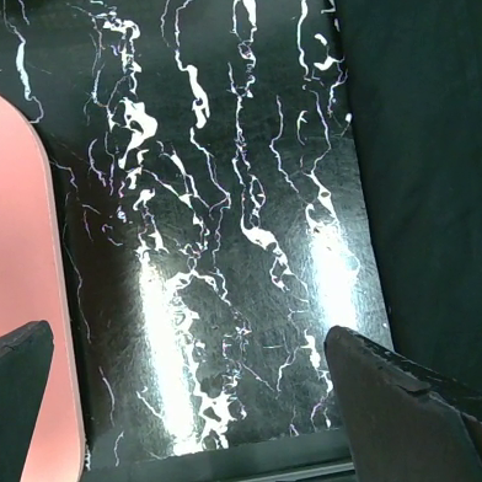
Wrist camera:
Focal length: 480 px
- the black cloth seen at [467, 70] lateral position vs fingertips: right 22.2 cm
- approach-axis distance from the jaw tips to the black cloth: 29.4 cm
